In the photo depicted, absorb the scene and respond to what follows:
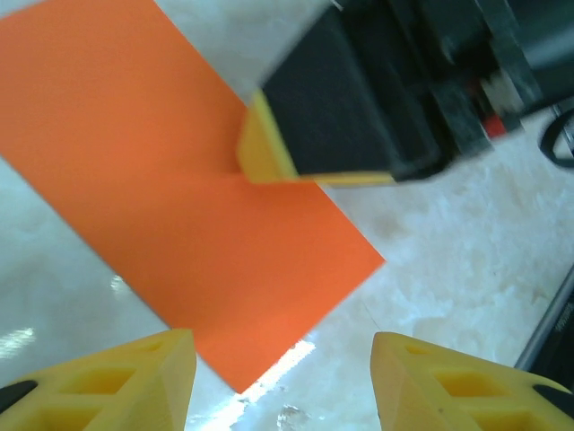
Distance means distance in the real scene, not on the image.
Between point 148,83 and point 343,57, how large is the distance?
111 mm

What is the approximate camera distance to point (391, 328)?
0.731ft

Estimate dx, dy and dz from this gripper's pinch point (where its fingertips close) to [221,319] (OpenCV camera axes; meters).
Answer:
(-0.029, 0.014, 0.077)

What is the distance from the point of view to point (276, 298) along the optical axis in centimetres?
18.7

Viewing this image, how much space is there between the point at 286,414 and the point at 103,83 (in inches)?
7.28

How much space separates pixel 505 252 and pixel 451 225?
0.074 m

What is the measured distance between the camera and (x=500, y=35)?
0.094m

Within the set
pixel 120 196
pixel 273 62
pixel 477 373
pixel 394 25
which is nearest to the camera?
pixel 477 373

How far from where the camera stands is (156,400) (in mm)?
68

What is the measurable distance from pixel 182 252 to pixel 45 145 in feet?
0.243

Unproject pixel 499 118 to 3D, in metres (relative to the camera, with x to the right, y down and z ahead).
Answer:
(0.065, -0.030, 0.105)

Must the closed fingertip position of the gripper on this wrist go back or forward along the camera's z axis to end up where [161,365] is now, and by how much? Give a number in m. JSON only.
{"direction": "back", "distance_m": 0.023}

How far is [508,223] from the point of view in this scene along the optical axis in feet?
1.045

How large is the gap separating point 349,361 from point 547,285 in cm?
24.9

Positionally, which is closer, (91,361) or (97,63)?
(91,361)

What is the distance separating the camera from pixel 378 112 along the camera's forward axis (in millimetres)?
109

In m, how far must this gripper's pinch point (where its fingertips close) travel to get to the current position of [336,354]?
0.117

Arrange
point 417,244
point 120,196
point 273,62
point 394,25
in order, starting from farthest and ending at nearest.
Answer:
point 417,244 > point 273,62 > point 120,196 > point 394,25

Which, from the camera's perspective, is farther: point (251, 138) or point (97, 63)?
point (97, 63)

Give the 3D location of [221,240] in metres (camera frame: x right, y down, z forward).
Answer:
(-0.030, 0.011, 0.179)

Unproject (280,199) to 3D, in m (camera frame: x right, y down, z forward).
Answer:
(-0.001, -0.011, 0.202)

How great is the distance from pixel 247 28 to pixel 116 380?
0.209 meters

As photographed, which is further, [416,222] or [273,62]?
[416,222]

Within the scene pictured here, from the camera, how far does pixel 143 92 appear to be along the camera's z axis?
175mm

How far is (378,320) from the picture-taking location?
218 mm

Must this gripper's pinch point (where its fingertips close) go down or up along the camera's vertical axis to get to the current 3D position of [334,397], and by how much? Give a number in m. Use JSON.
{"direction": "down", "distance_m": 0.064}

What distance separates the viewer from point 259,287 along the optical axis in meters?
0.184
